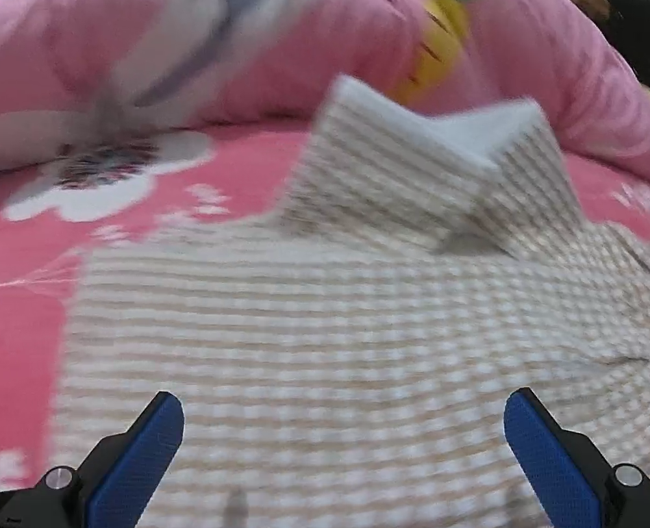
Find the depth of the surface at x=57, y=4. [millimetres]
274 millimetres, roughly.

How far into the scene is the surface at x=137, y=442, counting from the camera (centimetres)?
I'd say 8.2 centimetres.

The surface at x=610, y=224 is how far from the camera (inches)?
11.4 inches, roughly.

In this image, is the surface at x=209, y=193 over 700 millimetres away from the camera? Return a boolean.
False

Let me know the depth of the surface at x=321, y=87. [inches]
16.8 inches or so.

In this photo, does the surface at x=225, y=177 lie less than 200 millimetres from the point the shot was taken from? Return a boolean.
False

